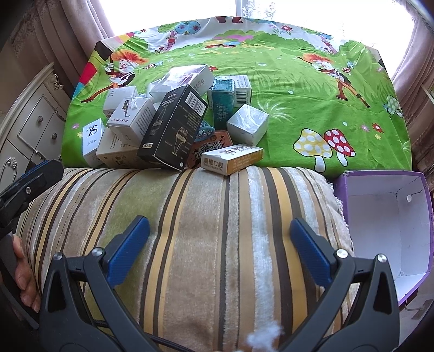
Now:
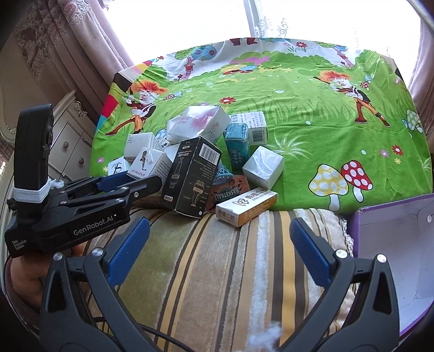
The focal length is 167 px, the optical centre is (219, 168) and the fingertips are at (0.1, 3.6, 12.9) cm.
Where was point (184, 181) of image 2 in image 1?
[167, 125]
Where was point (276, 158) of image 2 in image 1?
[262, 115]
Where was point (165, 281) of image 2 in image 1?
[148, 244]
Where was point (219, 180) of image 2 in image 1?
[200, 137]
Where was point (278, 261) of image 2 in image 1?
[275, 212]
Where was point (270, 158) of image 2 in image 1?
[256, 115]
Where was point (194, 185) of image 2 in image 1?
[177, 132]
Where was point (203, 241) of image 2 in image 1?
[189, 192]
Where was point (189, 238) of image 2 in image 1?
[172, 193]
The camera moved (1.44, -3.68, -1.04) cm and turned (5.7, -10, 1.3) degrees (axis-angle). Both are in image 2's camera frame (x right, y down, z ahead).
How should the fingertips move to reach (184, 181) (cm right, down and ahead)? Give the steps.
Match in image 1: (167, 125)
Lens distortion: small
Without the rotation = (167, 125) rotated by (-5.7, 10, -1.3) degrees = (198, 144)
Disparity in y = 144 - 181 = -37 px
Pixels from centre = 144 - 168 = -24 px
Depth = (focal length * move down - pixels from centre * move ahead) / disparity = (167 * (-3.68) - (-24) * (-1.04)) / (-37) = (-614.56 - 24.96) / (-37) = -639.52 / (-37) = 17.3 cm
Right of the camera = (x - centre x) * depth / focal length = (184 - 219) * 17.3 / 167 = -3.6 cm
Down from the camera = (y - centre y) * depth / focal length = (181 - 168) * 17.3 / 167 = 1.3 cm
Offset = (right, down, depth) - fingertips = (-3.6, 1.3, 17.3) - (0.1, 3.6, 12.9) = (-3.7, -2.3, 4.4) cm
Would closing now pinch that exact spot? no
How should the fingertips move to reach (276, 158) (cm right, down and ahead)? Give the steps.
Match in image 1: (262, 115)
Lens distortion: too large to triangulate
Estimated depth ~ 20.9 cm
Right of the camera ~ 7.4 cm
Down from the camera ~ -1.3 cm
Offset = (right, down, depth) - fingertips = (7.4, -1.3, 20.9) - (0.1, 3.6, 12.9) = (7.3, -4.9, 8.0) cm
Would closing now pinch that exact spot? no
